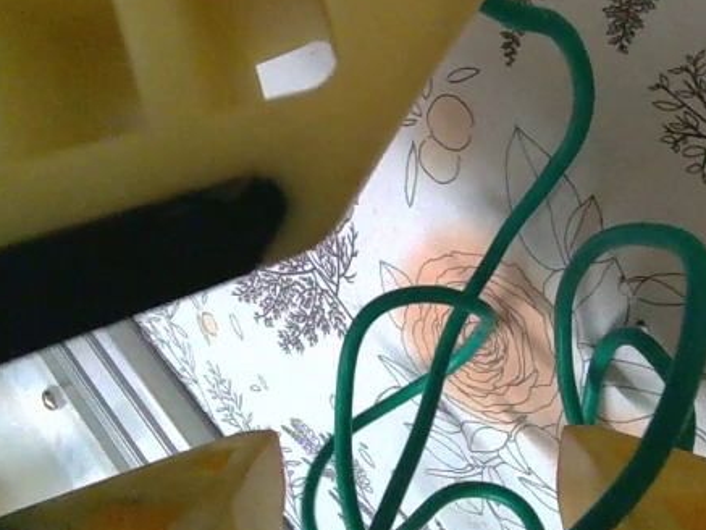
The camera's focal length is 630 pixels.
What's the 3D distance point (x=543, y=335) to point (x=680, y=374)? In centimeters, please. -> The distance separating point (x=543, y=335) and point (x=680, y=374) is roughly 5.5 centimeters.
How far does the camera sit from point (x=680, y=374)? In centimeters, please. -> The distance from the camera to point (x=680, y=374) is 6.1 centimeters.
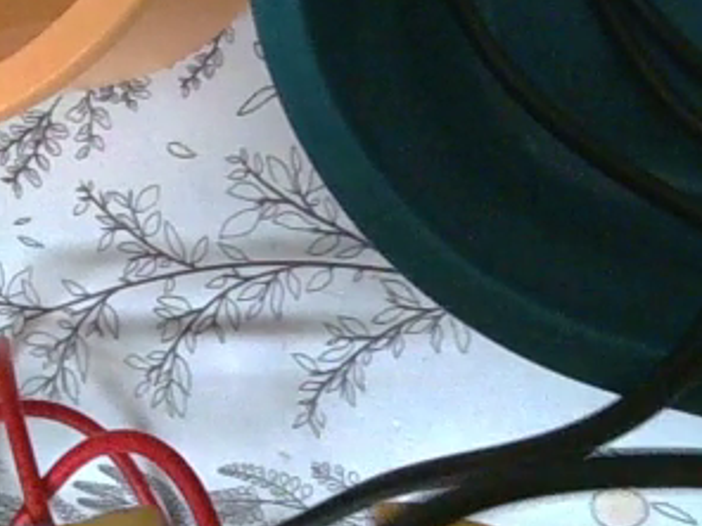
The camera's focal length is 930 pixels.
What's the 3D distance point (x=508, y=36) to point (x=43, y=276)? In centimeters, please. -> The distance separating point (x=508, y=36) and point (x=43, y=276) is roughly 9.9 centimeters.
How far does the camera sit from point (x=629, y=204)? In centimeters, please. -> The distance from the camera to point (x=629, y=204) is 14.6 centimeters.
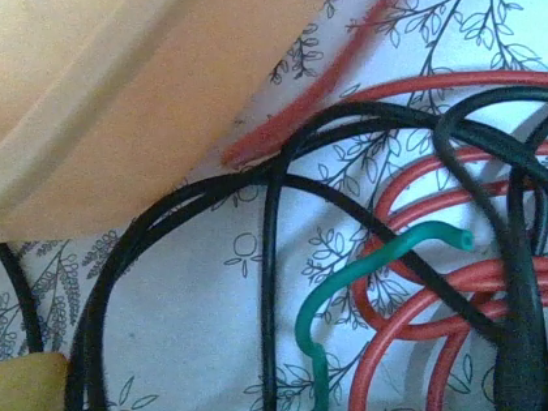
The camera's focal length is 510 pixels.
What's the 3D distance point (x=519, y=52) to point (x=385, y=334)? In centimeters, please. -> The distance separating point (x=519, y=52) and point (x=385, y=334) is roughly 7.1 centimeters.
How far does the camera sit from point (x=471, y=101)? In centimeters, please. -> The distance from the camera to point (x=471, y=101) is 10.8 centimeters.
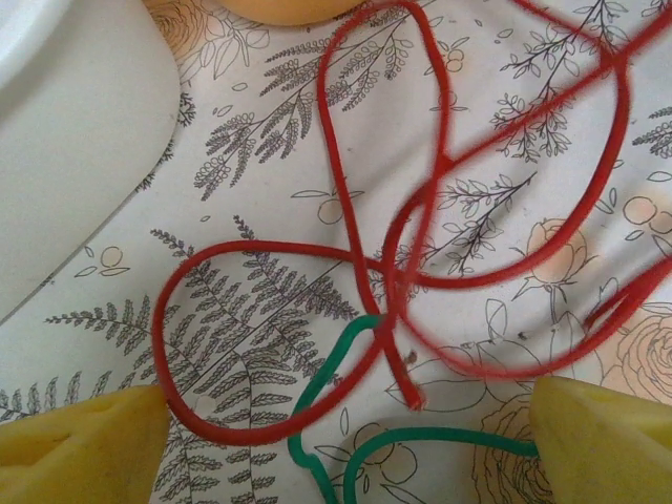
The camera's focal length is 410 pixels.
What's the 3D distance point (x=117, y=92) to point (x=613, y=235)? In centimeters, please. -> The distance separating point (x=117, y=92) and point (x=613, y=235) is roughly 13.9 centimeters.
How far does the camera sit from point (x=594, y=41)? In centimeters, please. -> The distance from the camera to point (x=594, y=41) is 12.8 centimeters.
